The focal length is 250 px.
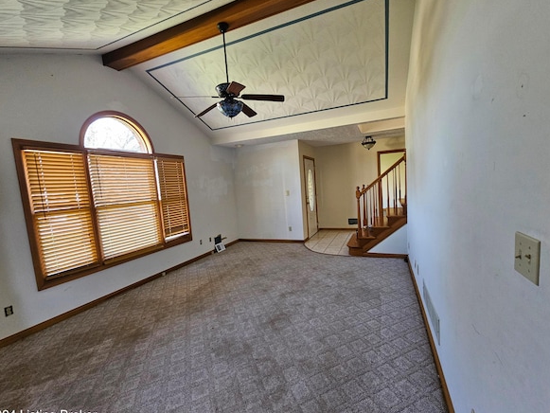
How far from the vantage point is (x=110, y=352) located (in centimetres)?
239

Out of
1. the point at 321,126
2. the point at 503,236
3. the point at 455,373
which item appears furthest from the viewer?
the point at 321,126

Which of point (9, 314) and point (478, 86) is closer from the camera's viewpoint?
point (478, 86)

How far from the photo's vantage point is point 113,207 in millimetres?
3753

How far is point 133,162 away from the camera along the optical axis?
4.11 m

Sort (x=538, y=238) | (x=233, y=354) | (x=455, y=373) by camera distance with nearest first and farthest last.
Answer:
1. (x=538, y=238)
2. (x=455, y=373)
3. (x=233, y=354)

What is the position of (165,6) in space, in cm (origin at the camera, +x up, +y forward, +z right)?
(197, 249, -108)

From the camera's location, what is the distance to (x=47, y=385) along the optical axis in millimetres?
2042

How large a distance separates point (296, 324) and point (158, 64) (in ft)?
13.8

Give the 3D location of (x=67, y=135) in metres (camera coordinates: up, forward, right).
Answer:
(0.90, 3.25, -2.65)

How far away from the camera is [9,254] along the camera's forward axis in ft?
8.90

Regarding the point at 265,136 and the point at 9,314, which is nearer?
the point at 9,314

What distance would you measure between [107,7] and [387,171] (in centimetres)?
436

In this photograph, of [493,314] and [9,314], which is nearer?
[493,314]

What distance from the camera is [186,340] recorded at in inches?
98.0

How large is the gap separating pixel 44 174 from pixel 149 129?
1730 millimetres

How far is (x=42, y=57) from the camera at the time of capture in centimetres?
304

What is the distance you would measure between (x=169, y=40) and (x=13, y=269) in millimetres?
3142

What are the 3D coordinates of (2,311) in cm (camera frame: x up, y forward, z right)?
(-109, 264, -284)

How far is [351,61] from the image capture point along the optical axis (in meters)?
3.43

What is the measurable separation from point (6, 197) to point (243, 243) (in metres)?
4.46

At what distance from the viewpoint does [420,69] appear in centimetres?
227

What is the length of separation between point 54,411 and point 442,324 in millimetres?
2803
